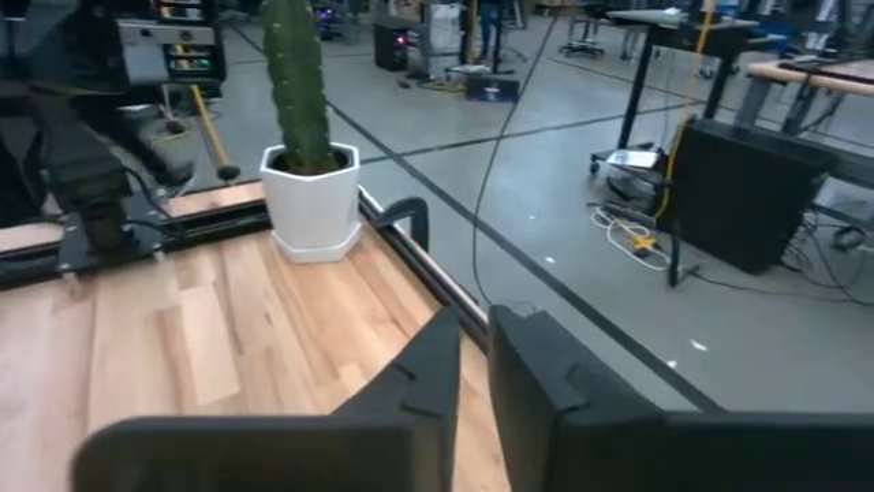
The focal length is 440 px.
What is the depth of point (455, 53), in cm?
533.9
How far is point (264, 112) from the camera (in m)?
4.014
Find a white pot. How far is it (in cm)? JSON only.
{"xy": [310, 200], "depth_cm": 58.2}
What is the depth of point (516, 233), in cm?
241.6
